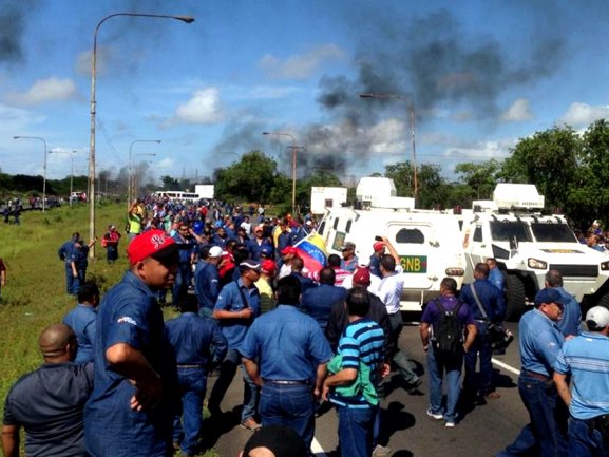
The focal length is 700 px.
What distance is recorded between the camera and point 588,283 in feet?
43.6

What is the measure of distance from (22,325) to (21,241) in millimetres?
25702

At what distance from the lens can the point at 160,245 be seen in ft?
10.9

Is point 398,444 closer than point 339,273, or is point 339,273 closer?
point 398,444

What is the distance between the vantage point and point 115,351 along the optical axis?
9.65ft

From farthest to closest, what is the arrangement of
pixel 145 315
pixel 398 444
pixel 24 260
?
pixel 24 260 > pixel 398 444 > pixel 145 315

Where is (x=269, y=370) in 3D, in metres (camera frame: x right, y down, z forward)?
(-0.24, 0.97, 4.81)

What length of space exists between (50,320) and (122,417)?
1127 cm

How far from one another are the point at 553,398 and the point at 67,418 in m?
3.62

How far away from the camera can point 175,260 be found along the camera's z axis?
3.39 metres

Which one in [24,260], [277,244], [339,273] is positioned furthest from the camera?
[24,260]

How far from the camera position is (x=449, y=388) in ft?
23.5

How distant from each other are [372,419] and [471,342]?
2.60m

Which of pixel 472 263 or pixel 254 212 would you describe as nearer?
pixel 472 263

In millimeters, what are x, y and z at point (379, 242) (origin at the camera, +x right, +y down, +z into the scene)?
(1361, 249, 12674)

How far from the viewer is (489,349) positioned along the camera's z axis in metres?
7.92

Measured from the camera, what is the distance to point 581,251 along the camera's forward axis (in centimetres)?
1390

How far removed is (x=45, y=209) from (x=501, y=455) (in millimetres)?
73750

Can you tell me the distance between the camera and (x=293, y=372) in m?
4.76

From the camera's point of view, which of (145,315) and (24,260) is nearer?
(145,315)

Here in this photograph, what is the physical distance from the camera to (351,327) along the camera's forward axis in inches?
195

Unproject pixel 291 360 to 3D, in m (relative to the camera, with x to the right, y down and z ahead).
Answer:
(-0.08, 0.89, 4.76)

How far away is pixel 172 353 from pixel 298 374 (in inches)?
60.8
